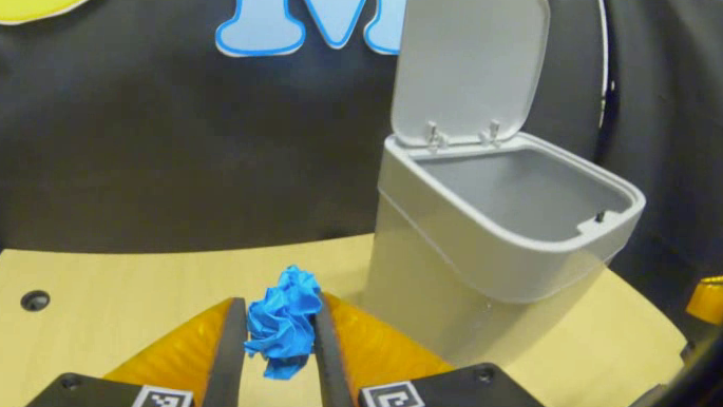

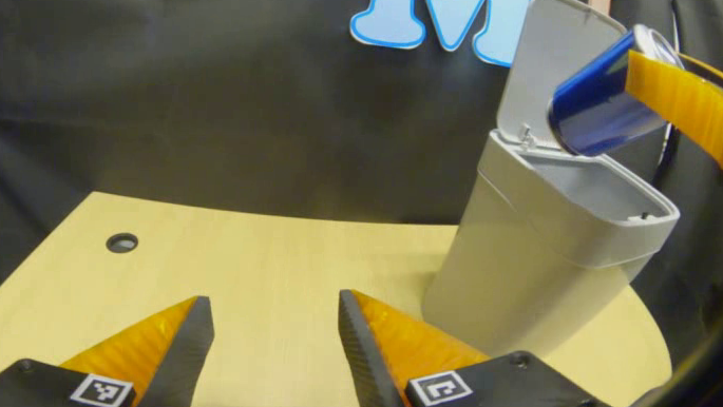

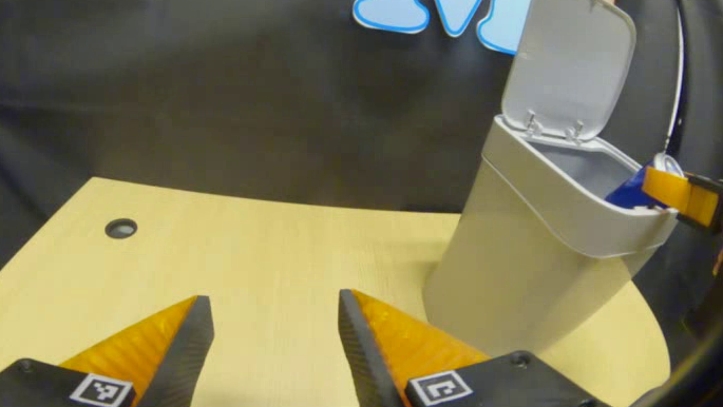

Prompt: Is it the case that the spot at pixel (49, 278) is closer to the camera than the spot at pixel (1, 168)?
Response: yes

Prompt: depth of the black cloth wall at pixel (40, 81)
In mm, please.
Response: 379 millimetres

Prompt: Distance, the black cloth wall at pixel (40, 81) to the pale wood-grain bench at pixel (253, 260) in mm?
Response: 569 millimetres

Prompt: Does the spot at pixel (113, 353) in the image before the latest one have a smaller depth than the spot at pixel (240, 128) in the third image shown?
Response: yes

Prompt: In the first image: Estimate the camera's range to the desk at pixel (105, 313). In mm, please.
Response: 361 millimetres

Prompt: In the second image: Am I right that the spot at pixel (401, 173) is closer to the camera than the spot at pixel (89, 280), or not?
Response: no

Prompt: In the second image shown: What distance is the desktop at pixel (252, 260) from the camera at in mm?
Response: 512 millimetres

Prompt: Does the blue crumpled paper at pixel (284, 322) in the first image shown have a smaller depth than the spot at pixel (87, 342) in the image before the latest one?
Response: yes

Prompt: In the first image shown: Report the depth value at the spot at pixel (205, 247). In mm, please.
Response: 533 millimetres

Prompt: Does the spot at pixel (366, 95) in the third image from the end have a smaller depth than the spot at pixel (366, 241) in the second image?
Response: yes

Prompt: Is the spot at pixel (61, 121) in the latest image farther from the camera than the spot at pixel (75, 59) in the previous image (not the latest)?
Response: yes

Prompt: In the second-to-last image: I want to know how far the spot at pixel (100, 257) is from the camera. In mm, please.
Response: 405 millimetres

